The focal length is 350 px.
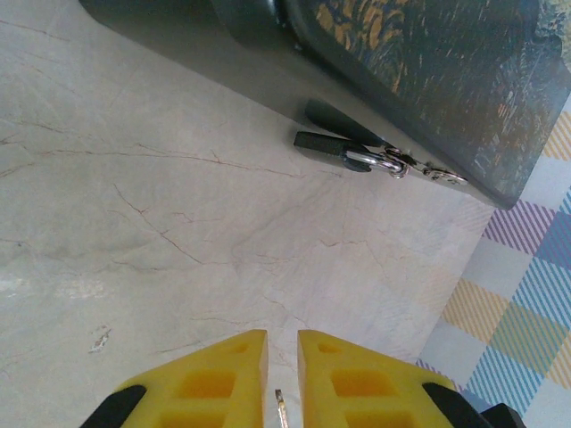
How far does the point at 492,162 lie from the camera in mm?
146

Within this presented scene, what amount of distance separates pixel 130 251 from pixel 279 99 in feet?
0.28

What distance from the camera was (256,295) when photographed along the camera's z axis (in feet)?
0.69

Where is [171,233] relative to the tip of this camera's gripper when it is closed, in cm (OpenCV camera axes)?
(-4.8, -2.7, 5.9)

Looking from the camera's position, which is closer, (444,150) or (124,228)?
(444,150)

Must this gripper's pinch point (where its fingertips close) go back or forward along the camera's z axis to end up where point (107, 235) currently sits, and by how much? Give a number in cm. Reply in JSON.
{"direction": "forward", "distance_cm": 3.9}

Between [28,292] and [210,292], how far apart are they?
0.08 m

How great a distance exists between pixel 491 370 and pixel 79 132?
71.6 centimetres

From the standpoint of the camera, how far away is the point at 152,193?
138 millimetres

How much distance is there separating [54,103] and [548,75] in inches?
7.89

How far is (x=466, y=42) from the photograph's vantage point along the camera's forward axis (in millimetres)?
88

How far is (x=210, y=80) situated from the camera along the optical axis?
0.449 feet

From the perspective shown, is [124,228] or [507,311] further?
[507,311]

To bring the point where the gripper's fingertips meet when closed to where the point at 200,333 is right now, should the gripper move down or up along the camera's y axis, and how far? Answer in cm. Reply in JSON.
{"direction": "down", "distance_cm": 2.9}

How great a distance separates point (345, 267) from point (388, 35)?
0.23m

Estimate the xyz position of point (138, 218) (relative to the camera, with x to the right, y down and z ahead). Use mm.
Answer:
(-56, 1, 138)

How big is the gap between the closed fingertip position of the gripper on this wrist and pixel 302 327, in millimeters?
184

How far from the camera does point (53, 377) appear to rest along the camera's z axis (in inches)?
5.42

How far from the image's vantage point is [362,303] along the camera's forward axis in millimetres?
334

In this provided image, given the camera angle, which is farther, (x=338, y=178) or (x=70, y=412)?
(x=338, y=178)

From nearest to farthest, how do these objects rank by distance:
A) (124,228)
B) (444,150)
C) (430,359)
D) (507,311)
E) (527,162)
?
1. (444,150)
2. (124,228)
3. (527,162)
4. (507,311)
5. (430,359)

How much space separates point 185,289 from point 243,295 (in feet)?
0.14

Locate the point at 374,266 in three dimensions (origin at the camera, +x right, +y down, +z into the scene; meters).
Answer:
(0.086, 0.046, 0.319)

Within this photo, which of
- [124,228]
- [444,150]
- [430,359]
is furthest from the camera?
[430,359]

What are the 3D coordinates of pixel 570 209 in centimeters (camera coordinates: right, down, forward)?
(49.5, -0.9, 59.1)

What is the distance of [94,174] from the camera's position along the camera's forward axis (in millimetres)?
120

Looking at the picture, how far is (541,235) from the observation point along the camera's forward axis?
0.60m
